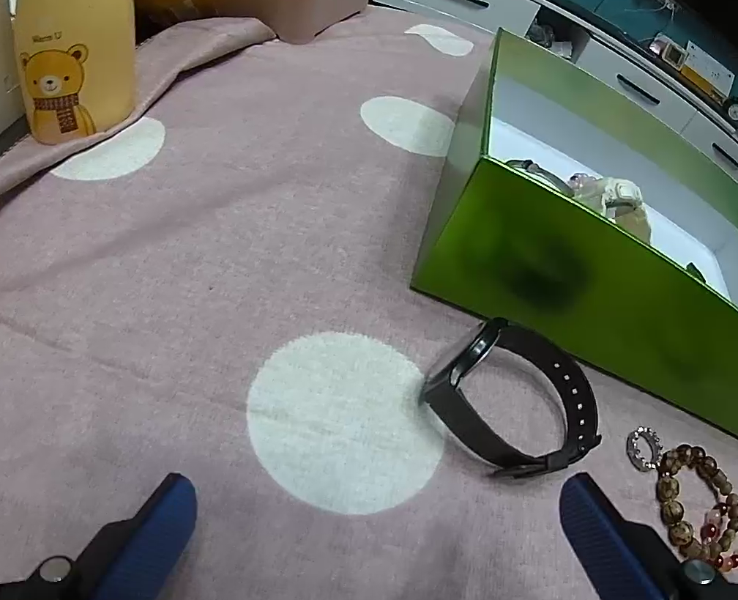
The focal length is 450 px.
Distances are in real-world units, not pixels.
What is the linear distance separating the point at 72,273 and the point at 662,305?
0.241 meters

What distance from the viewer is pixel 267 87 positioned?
0.267 metres

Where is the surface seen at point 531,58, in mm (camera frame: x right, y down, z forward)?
(114, -176, 275)

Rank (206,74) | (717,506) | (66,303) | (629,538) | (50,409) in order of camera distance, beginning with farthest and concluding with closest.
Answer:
(206,74) > (717,506) > (66,303) > (50,409) > (629,538)

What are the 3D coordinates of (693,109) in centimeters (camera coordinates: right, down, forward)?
(141.1, -88.9, 147.3)

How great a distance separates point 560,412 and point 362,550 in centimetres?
10.6

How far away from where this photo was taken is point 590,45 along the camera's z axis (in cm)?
143.3

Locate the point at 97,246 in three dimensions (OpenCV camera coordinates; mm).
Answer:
(-115, -25, 165)

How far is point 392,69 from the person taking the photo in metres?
0.331

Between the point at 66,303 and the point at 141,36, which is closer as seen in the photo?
the point at 66,303

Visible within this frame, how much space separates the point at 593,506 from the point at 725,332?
131 millimetres

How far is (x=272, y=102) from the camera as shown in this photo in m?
0.257

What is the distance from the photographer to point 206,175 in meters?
0.204

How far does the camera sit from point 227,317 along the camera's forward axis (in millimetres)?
163

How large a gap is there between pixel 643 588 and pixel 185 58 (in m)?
0.327

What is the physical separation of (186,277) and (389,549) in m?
0.126

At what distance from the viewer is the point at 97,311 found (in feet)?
0.488

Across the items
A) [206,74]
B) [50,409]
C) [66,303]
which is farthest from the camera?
[206,74]

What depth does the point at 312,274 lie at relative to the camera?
18.6 centimetres

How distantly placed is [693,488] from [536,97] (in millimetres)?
280

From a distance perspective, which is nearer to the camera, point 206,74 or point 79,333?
point 79,333

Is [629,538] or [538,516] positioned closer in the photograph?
[629,538]

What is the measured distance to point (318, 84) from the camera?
0.933 ft
